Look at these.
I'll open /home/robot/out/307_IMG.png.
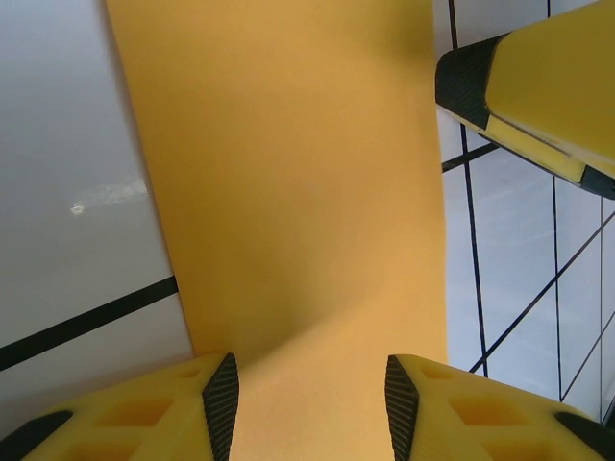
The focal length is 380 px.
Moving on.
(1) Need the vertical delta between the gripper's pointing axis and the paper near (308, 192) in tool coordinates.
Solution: Up: 0.034 m.
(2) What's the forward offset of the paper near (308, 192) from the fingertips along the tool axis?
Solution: 0.033 m.
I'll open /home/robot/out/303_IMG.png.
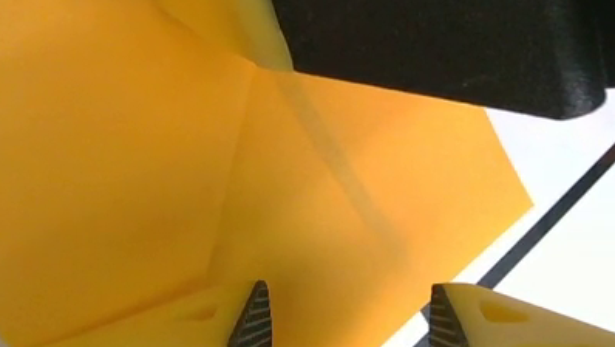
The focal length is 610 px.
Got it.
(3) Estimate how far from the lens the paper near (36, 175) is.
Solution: 0.095 m.
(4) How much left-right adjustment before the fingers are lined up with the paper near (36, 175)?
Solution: Left: 0.049 m.
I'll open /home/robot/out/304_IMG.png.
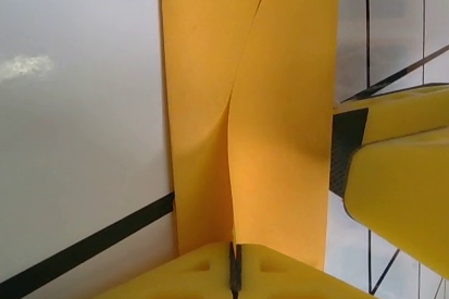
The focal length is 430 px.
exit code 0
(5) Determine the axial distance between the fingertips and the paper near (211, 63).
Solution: 0.018 m.
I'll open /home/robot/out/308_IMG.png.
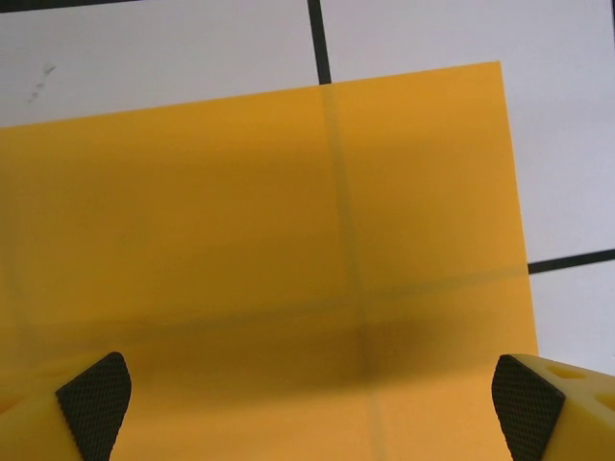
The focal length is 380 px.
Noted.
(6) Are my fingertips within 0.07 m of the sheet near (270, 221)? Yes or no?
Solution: Yes.
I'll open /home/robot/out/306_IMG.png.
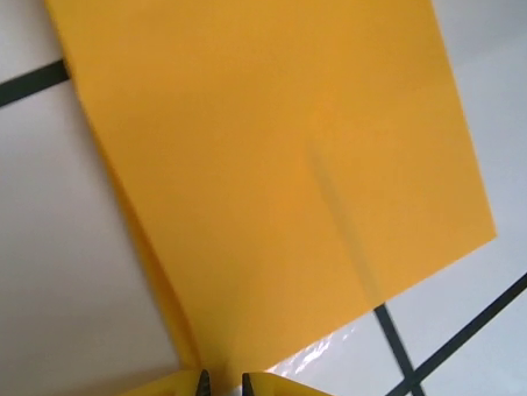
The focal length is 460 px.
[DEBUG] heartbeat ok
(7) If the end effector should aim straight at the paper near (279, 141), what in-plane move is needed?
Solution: Right: 0.012 m and up: 0.044 m.
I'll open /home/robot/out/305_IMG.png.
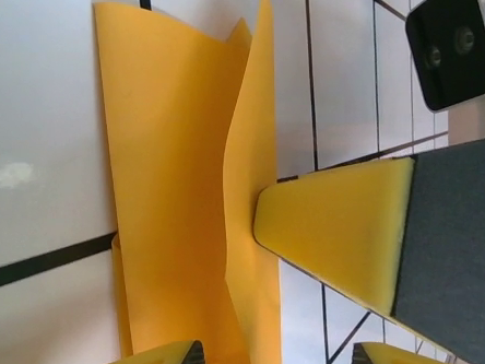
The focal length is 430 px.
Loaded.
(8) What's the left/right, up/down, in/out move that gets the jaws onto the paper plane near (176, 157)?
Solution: Left: 0.029 m, up: 0.029 m and forward: 0.046 m.
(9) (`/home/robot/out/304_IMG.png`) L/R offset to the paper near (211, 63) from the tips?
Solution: Left: 0.005 m.
